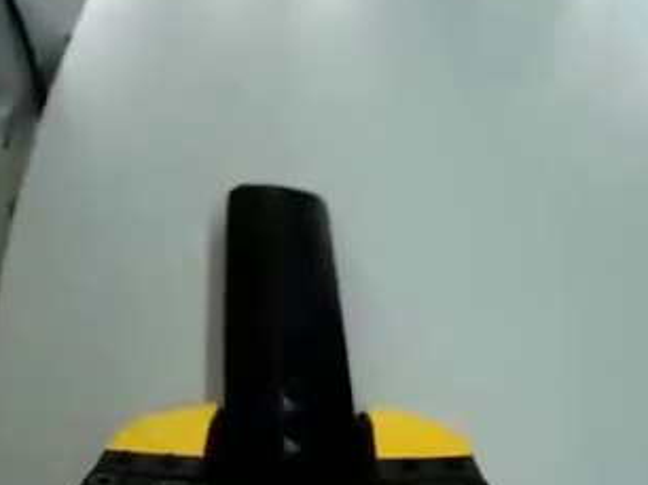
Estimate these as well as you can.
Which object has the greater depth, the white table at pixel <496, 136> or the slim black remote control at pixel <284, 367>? the white table
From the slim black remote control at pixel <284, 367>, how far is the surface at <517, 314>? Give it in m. 0.093 metres
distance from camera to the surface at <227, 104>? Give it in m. 0.200 metres
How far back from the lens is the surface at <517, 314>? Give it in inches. 6.1 inches
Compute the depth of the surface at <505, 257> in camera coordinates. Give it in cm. 16.8 centimetres
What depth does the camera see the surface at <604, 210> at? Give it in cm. 18.8 centimetres
